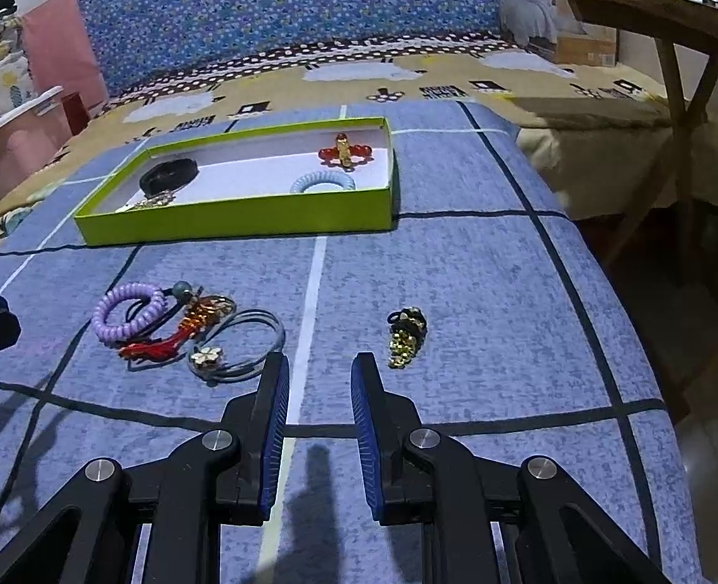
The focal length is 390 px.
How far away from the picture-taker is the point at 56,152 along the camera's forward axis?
36.39 inches

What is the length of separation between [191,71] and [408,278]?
1.495 meters

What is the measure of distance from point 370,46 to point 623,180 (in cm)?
101.6

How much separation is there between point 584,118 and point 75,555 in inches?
31.27

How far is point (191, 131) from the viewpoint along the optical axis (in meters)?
0.491

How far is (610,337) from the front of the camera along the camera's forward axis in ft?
0.594

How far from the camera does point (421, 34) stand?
1.255 meters

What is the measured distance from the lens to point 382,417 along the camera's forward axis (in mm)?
90

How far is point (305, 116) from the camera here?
0.464 metres

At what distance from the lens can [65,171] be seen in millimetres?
657

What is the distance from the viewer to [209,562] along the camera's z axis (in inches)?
1.91

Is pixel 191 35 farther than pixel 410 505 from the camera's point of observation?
Yes

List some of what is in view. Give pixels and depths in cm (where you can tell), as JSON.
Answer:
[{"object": "green tray", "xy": [232, 223], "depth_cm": 26.9}, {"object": "red-gold tassel charm", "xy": [188, 327], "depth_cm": 20.4}, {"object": "black-gold clip", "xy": [405, 334], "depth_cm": 19.1}, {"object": "grey flower hair tie", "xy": [238, 346]}, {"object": "purple coil tie", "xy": [128, 315]}]

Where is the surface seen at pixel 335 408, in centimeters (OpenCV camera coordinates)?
(-1.0, 5.3, 17.2)

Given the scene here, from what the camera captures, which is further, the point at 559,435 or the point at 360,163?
the point at 360,163

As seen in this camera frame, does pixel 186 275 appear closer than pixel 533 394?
No

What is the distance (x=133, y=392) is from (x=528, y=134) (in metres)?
0.642

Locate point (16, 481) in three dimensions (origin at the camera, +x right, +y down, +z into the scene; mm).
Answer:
(-181, 109, 128)
